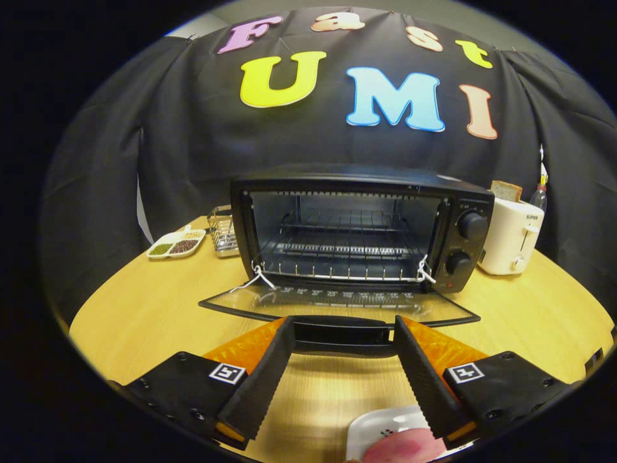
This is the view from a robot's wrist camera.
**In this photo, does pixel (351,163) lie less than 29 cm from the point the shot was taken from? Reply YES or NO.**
NO

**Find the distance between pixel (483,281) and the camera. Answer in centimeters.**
25.1

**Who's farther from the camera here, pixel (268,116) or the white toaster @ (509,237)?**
pixel (268,116)

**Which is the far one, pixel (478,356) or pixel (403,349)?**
pixel (403,349)

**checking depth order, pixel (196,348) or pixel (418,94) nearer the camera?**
pixel (196,348)

